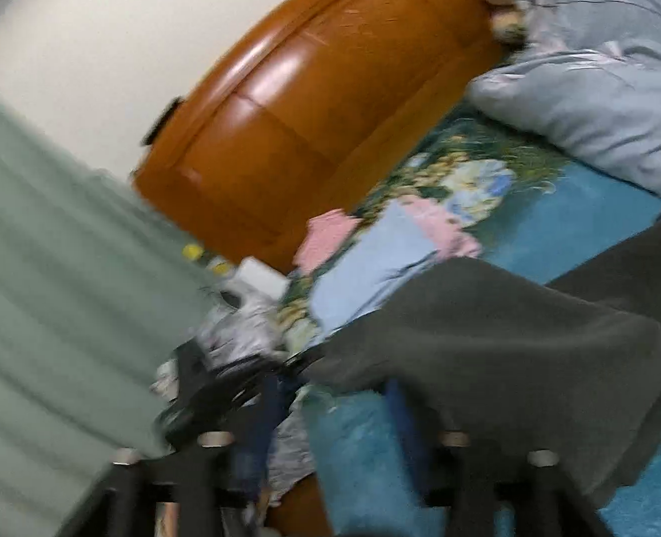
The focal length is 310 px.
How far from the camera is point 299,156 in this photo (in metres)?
0.839

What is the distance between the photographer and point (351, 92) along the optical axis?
31.28 inches

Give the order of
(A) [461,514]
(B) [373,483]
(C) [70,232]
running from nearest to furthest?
(A) [461,514], (B) [373,483], (C) [70,232]

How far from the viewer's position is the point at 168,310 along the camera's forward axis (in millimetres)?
1012

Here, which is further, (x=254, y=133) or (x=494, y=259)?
(x=254, y=133)

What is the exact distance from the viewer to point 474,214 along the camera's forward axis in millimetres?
516

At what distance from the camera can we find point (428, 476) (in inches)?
2.37

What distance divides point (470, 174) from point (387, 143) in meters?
0.368

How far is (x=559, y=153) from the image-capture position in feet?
1.283

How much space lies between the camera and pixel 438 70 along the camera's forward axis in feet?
2.648

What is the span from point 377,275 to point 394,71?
0.707m

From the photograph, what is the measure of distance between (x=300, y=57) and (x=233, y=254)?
2.054 ft

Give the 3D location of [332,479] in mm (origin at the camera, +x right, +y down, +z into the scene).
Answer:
(3, 322, 390)

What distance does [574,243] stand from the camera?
1.073ft

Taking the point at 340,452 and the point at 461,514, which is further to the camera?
the point at 340,452

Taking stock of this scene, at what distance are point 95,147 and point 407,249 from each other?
111.9cm

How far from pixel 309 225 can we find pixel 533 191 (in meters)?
0.640

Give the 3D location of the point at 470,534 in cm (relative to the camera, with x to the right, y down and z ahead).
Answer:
(2.9, 5.3, 3.9)

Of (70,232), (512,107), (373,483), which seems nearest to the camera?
(373,483)

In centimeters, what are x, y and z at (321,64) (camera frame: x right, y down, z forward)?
(-2.6, -59.4, 74.5)

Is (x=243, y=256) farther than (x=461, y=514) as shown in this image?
Yes

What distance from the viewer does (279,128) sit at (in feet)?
2.615

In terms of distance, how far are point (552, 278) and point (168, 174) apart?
932mm
